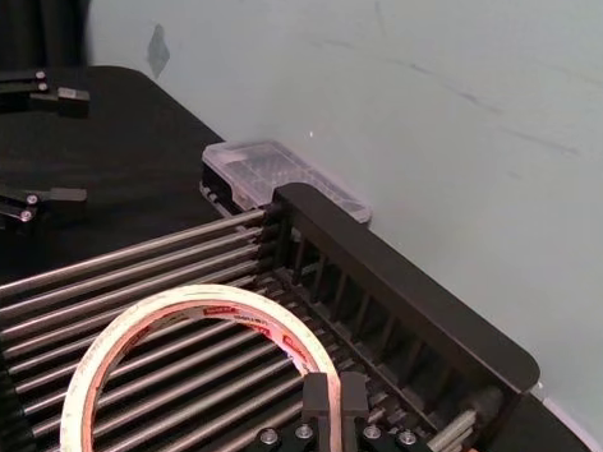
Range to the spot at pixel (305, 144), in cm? 51.3
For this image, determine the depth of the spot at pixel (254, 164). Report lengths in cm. 48.3
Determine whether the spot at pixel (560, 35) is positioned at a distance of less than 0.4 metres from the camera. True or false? true
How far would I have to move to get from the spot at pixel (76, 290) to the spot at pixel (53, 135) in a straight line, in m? 0.341
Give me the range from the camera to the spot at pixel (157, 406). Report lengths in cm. 29.7
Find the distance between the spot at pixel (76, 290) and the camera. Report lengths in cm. 29.9
